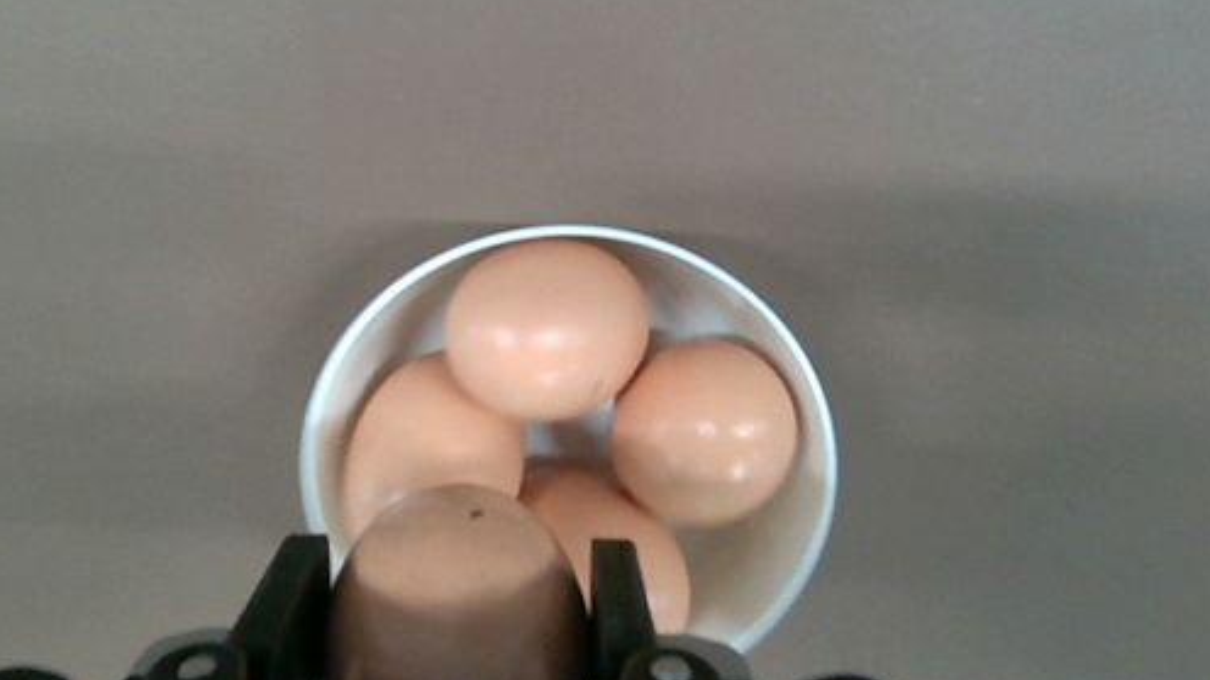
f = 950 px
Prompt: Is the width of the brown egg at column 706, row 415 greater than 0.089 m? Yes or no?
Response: no

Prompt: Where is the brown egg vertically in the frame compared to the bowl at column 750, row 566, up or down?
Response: up

